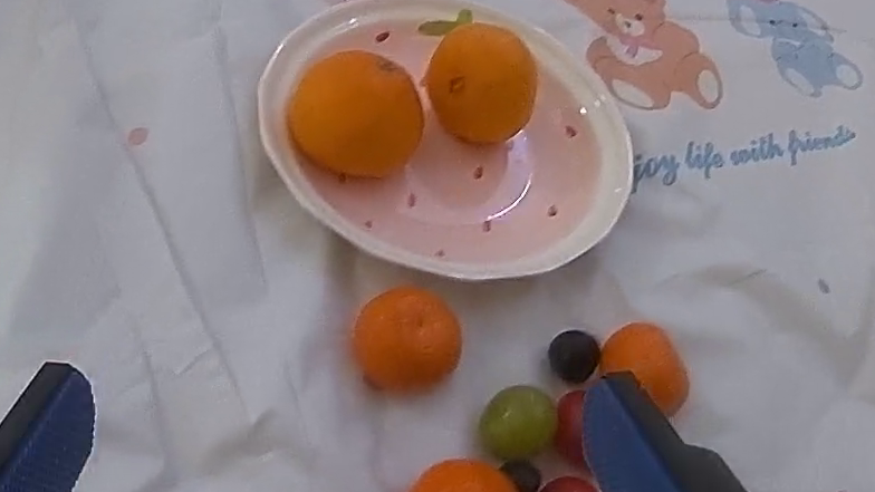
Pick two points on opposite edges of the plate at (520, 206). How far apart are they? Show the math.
Physical span ≈ 19.9 cm
Edges: (262, 75), (627, 197)
Span in pixels = √((627 − 262)² + (197 − 75)²) = 385 px
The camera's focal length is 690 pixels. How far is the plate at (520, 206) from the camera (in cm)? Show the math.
Distance = focal length × physical span ÷ span in pixels = 690 × 19.9 ÷ 385 = 35.7 cm
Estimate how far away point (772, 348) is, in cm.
29.8
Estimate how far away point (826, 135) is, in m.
0.39
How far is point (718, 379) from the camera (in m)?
0.29
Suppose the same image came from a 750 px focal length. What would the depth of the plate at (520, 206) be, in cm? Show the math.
Distance = focal length × physical span ÷ span in pixels = 750 × 19.9 ÷ 385 = 38.8 cm
